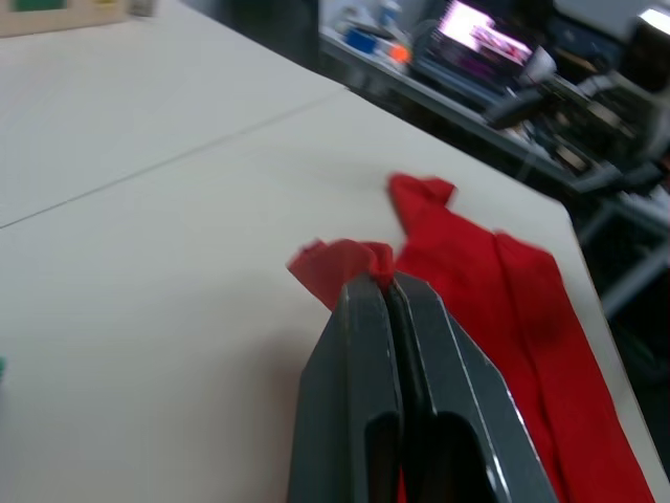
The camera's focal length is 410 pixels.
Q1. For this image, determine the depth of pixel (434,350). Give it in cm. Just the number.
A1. 6.4

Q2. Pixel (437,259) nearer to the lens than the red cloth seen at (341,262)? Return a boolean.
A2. false

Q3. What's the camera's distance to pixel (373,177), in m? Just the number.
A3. 0.426

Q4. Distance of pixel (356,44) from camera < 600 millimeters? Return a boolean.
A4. false

